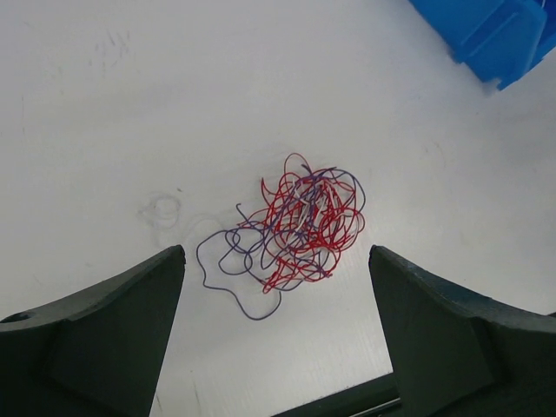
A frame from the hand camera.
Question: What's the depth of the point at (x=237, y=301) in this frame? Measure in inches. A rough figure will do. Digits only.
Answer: 15

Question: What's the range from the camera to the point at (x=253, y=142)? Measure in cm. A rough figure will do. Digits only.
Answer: 41

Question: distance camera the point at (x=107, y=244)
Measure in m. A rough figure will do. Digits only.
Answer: 0.38

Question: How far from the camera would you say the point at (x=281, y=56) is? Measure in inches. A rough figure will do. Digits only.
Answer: 17

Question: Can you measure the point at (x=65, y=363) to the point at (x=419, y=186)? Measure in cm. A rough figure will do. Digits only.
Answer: 41

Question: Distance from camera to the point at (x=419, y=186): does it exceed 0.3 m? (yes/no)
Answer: Yes.

